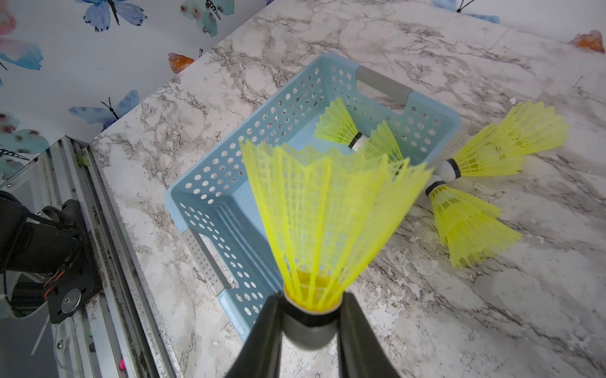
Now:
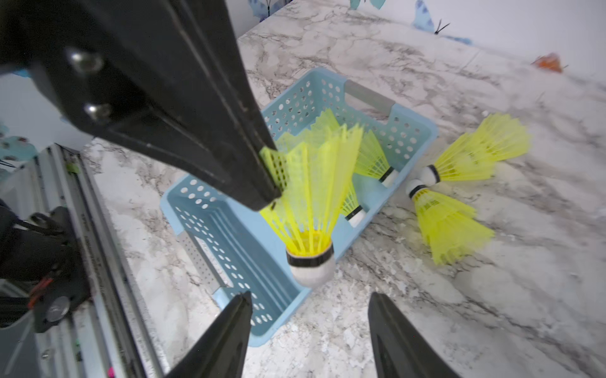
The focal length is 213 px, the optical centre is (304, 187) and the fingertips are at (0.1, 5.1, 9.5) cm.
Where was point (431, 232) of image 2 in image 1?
[449, 233]
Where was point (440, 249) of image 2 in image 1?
[459, 252]
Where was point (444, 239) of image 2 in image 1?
[464, 241]
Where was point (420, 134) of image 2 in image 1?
[440, 126]
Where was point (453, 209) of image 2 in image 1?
[475, 209]
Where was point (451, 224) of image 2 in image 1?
[473, 226]
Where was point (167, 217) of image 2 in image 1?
[171, 214]
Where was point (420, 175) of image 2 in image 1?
[438, 170]
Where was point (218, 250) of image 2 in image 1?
[223, 247]
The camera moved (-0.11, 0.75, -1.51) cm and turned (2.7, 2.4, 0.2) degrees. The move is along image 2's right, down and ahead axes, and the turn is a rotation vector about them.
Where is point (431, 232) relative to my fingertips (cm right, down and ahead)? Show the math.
In image 1: (449, 233)
Lens distortion: small
With the camera's turn undone = (449, 233) rotated by (-2.7, -2.4, -0.2) degrees = (438, 242)
Shift in y = 242 − 232 = 10 px
Pixels from centre = 242 − 187 = 55 px
Depth = (focal length × move down − pixels from centre × move ahead) / shift = (213 × 0.75 − 55 × (-1.51)) / 10 = (159.75 − (-83.05)) / 10 = 242.8 / 10 = 24.3 cm
Right of the camera ≈ 14.5 cm
Down from the camera ≈ 4.8 cm
From the fingertips = (right, down, depth) − fingertips = (14.5, 4.8, 24.3) − (0.1, 5.1, 9.5) = (14.4, -0.3, 14.8) cm
Between the fingers? no
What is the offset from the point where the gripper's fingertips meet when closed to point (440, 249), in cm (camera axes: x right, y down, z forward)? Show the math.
In image 1: (459, 252)
Lens distortion: small
With the camera's turn undone = (459, 252) rotated by (-2.7, -2.4, -0.2) degrees = (448, 261)
Shift in y = 261 − 249 = 12 px
Pixels from centre = 261 − 187 = 74 px
Depth = (focal length × move down − pixels from centre × move ahead) / shift = (213 × 0.75 − 74 × (-1.51)) / 12 = (159.75 − (-111.74)) / 12 = 271.49 / 12 = 22.6 cm
Right of the camera ≈ 14.4 cm
Down from the camera ≈ 6.2 cm
From the fingertips = (right, down, depth) − fingertips = (14.4, 6.2, 22.6) − (0.1, 5.1, 9.5) = (14.3, 1.1, 13.1) cm
Between the fingers? no
